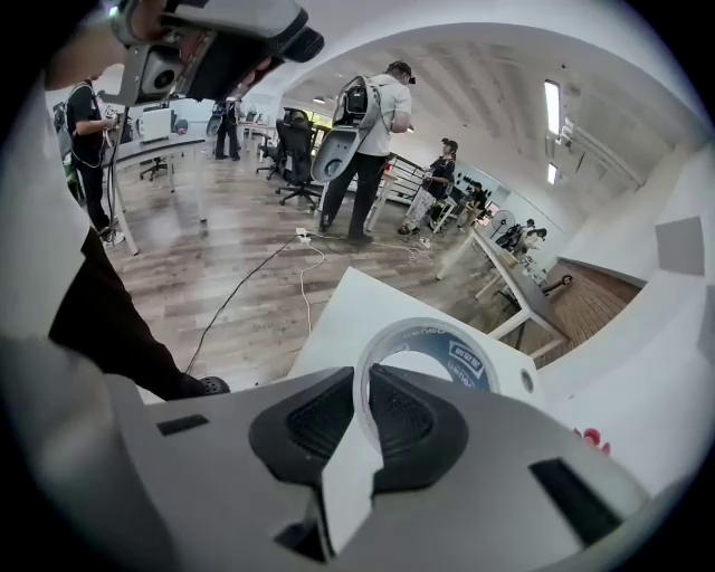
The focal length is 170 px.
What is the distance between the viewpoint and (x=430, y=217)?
3635 mm

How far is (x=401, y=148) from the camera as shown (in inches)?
156.64

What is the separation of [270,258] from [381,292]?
1264 millimetres

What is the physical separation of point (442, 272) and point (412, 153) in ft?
13.48

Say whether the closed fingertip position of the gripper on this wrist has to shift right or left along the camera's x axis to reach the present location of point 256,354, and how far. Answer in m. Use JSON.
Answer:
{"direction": "left", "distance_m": 0.569}

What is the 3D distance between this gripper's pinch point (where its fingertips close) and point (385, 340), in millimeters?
29

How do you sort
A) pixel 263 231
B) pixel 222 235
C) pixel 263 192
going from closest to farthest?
1. pixel 222 235
2. pixel 263 231
3. pixel 263 192

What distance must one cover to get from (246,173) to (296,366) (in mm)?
3380

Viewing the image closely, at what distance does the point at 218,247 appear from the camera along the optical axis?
112.9 centimetres

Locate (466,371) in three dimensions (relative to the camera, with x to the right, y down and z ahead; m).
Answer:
(0.081, 0.067, 0.110)

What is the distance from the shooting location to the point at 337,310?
0.826 ft

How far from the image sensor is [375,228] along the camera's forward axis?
2409 mm

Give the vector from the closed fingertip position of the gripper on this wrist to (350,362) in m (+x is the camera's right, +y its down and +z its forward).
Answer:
(-0.007, 0.046, 0.098)

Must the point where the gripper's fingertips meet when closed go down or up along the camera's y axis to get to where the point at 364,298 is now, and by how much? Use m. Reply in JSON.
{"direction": "up", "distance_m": 0.029}

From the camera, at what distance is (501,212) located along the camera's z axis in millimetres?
4269

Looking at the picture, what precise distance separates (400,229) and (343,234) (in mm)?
1126

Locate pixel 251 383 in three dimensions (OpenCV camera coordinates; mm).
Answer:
(-560, 507, 701)

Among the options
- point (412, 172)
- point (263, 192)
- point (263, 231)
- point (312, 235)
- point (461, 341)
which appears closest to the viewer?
point (461, 341)

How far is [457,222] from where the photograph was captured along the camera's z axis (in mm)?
4893

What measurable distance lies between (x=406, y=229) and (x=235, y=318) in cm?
256.2

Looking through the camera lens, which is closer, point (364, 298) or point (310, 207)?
point (364, 298)

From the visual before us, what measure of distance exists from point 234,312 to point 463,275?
2.94 meters

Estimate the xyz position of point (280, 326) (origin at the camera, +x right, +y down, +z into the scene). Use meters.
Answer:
(-0.495, 0.259, 0.966)

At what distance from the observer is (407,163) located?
3.43 m

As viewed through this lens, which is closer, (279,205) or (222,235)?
(222,235)

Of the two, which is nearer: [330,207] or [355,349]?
[355,349]

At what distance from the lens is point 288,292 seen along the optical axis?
1.15 meters
